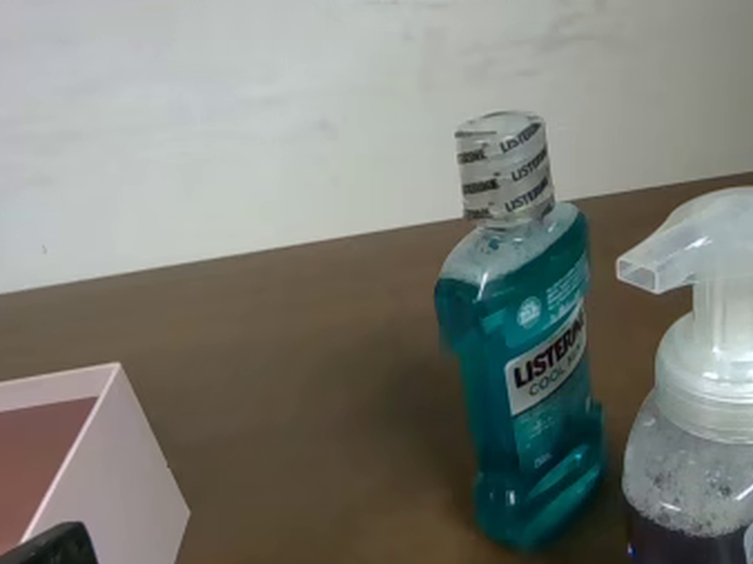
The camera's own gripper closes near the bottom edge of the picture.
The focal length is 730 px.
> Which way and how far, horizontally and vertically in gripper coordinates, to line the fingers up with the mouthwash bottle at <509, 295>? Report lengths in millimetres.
21 mm to the right and 33 mm down.
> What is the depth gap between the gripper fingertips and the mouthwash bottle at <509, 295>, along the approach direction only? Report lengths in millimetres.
~157 mm.
